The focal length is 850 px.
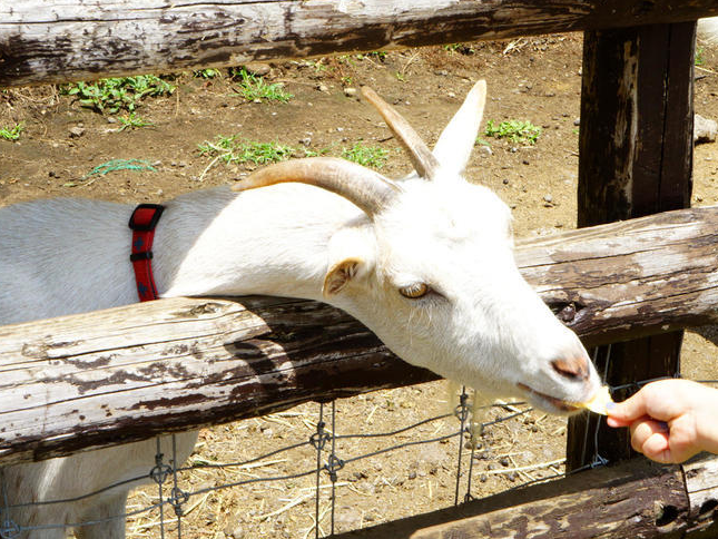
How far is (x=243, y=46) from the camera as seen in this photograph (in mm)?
2220

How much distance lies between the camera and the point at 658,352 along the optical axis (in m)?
2.82

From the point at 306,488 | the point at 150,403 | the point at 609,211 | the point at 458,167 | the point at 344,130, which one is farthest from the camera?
the point at 344,130

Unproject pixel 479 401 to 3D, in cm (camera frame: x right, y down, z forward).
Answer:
(37, 41, 262)

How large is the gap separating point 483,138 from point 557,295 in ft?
14.3

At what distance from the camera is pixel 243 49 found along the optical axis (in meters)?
2.22

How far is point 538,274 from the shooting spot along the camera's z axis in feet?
7.79

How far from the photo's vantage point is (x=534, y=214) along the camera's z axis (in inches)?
221

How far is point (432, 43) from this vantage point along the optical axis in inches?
94.8

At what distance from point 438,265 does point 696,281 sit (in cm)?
90

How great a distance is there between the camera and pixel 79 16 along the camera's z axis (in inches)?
81.7

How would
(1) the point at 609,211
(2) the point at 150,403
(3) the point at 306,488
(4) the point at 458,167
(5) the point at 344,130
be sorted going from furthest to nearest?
(5) the point at 344,130
(3) the point at 306,488
(1) the point at 609,211
(4) the point at 458,167
(2) the point at 150,403

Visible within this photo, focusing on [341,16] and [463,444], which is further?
[463,444]

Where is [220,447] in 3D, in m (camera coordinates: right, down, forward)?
(-0.66, 0.85, 4.06)

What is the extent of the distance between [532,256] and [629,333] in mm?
380

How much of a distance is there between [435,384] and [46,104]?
159 inches

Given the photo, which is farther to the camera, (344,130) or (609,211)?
(344,130)

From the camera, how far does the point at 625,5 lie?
8.16ft

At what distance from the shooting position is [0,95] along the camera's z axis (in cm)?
663

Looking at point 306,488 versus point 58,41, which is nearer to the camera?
point 58,41

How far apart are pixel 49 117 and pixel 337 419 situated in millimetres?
3786

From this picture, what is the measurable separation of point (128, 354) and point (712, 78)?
732 centimetres

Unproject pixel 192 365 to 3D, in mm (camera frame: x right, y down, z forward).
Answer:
(-397, 229, 2030)
